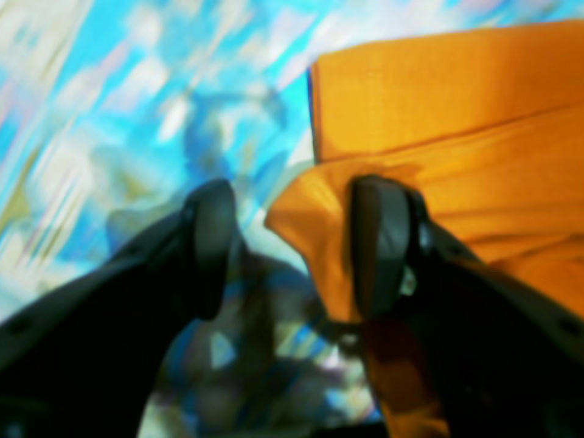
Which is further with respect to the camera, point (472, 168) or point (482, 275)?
point (472, 168)

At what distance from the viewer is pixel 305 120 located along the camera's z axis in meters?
0.127

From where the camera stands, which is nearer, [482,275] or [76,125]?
[482,275]

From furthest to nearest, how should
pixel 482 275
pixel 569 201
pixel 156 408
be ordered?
pixel 156 408
pixel 569 201
pixel 482 275

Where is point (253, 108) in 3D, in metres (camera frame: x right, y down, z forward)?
(-0.014, -0.042, 0.128)

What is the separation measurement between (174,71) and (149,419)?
0.487 feet

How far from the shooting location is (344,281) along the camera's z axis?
0.111m

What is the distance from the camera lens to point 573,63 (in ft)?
0.345

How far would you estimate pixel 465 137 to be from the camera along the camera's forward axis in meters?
0.111

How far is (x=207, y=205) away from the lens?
0.311 feet

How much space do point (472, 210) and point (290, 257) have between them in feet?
0.226

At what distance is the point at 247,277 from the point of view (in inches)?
5.37

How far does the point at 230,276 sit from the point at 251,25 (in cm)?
9.7

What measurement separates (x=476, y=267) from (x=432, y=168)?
0.161ft

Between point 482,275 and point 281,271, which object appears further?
point 281,271

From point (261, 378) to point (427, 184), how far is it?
103 millimetres

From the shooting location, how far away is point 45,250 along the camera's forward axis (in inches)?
5.68

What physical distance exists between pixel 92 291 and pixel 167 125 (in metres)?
0.085

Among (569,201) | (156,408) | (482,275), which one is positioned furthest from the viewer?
(156,408)

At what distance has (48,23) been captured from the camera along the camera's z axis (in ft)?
0.431

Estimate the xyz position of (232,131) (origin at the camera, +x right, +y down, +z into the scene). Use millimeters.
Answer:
(-23, -34, 130)

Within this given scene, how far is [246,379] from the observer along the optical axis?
0.464ft

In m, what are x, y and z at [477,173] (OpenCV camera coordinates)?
(0.064, -0.016, 0.111)
